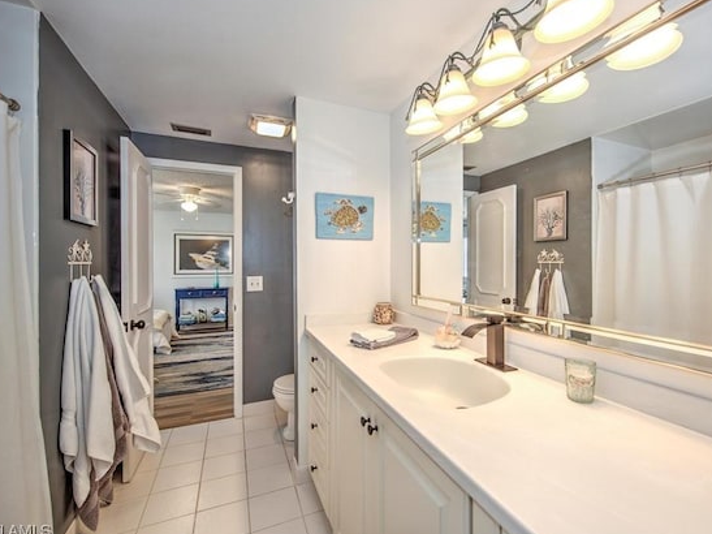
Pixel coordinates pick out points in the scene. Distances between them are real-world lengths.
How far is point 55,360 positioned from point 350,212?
1.57 meters

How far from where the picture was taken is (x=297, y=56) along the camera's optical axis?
1591 millimetres

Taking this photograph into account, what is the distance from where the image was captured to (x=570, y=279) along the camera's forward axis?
1.02m

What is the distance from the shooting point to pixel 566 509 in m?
0.48

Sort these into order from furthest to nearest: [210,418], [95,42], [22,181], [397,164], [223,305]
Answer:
[223,305]
[210,418]
[397,164]
[95,42]
[22,181]

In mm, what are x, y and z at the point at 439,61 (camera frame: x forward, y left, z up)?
(1571, -414, 998)

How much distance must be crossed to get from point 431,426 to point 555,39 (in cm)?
112

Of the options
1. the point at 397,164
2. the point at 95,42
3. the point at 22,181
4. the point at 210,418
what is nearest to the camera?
the point at 22,181

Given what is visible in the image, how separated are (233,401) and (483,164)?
9.19ft

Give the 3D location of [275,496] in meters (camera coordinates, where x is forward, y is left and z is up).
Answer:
(1.81, 0.43, -1.25)

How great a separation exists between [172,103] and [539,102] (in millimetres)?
2091

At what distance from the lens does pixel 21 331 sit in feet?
3.81

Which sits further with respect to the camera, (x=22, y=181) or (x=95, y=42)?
(x=95, y=42)

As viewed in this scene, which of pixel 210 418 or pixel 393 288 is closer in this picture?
pixel 393 288

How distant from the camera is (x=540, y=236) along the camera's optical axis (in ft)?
3.70

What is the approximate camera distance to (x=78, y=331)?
158 centimetres

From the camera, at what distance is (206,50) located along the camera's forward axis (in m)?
1.57

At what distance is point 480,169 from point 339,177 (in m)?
0.91

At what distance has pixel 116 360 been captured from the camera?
5.58 ft

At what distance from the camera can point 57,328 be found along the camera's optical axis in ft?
4.94

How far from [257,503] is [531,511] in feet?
5.72

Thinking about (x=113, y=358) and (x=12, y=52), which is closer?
(x=12, y=52)

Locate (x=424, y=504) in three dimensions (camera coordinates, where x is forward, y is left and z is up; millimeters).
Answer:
(725, -159, -536)
